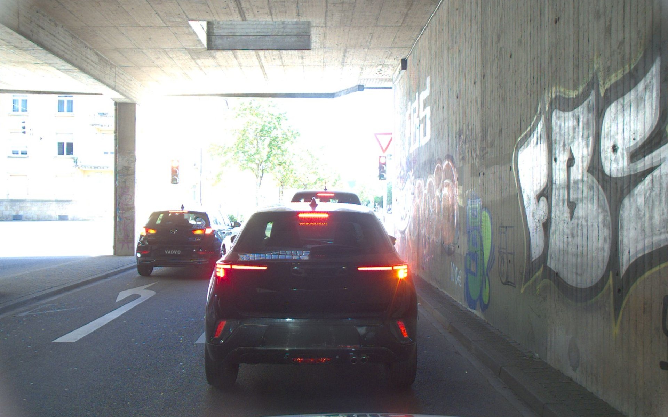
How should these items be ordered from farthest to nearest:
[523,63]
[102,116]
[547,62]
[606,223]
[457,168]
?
[102,116]
[457,168]
[523,63]
[547,62]
[606,223]

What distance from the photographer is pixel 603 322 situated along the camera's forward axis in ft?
14.2

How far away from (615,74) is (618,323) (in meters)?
1.76

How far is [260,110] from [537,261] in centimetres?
5042

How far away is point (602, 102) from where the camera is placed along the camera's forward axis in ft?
14.5

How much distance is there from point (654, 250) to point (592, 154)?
107 cm

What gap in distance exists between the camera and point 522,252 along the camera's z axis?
6.05 meters

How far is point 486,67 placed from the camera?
730 cm

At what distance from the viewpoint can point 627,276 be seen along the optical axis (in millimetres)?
3991

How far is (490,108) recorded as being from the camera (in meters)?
7.18

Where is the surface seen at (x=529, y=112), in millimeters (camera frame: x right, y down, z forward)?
(1995, -928, 5893)

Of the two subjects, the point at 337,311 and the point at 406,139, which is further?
the point at 406,139

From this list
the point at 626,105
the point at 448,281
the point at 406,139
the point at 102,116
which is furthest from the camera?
the point at 102,116

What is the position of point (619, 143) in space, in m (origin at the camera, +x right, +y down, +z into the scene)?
(2.04, -0.43, 4.11)

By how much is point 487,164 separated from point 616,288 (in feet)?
10.7

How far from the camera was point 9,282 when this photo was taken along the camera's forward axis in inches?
395

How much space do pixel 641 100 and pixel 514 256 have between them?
2.75 metres

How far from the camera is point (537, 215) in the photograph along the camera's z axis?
18.5 ft

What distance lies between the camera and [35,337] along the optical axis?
643 centimetres

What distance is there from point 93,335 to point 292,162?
5290 cm

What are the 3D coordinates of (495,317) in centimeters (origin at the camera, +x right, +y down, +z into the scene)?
(194, 134, 700)

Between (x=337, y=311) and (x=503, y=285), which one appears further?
(x=503, y=285)
